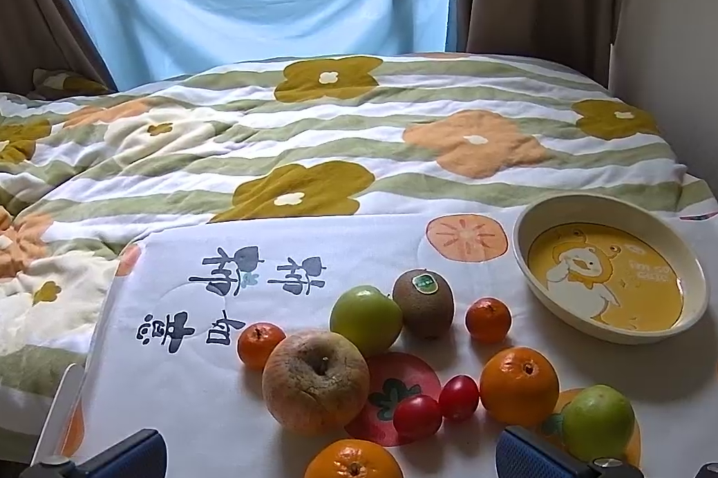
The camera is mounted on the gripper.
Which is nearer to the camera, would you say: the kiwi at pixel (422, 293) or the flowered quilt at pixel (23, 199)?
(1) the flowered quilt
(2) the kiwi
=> (2) the kiwi
